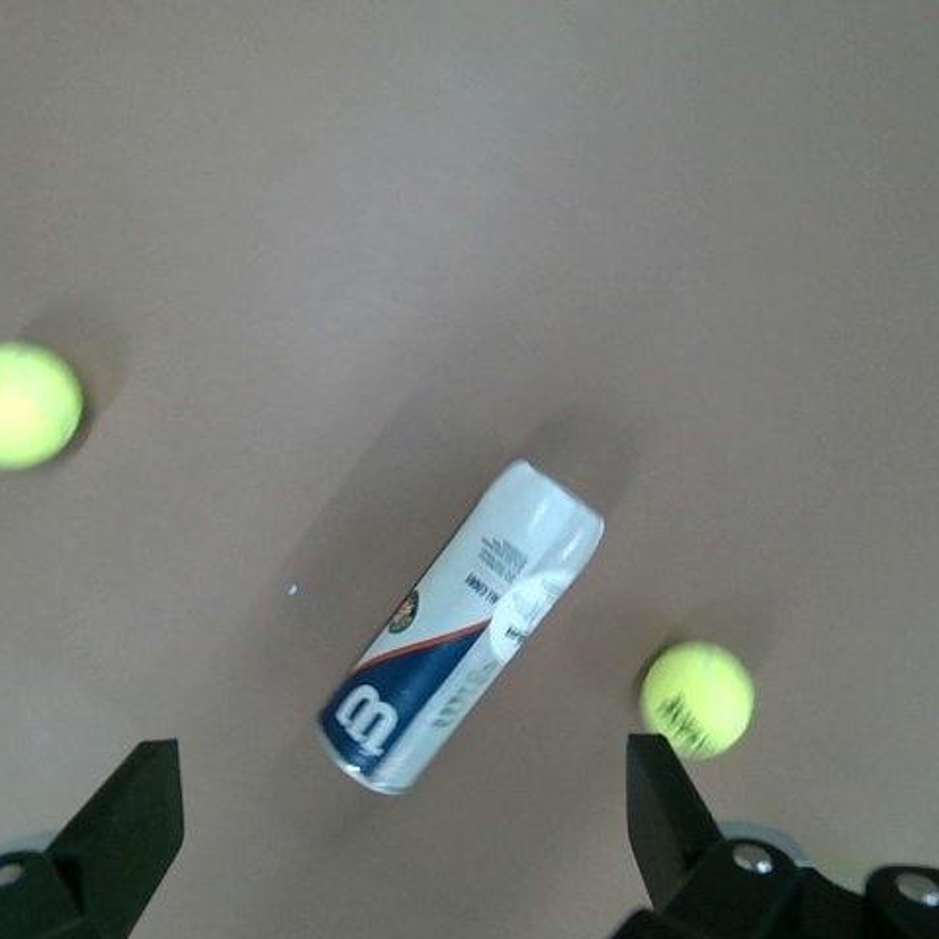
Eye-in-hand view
<question>The can: how long, in centimeters?</question>
<answer>About 21.3 centimeters</answer>
<question>Please work out how wide the can is. I need it in centimeters.</question>
<answer>About 7.2 centimeters</answer>
<question>What is the direct line distance between the can at 531,536 and the tennis ball at 12,402, in centimeters?</question>
<answer>About 30.1 centimeters</answer>
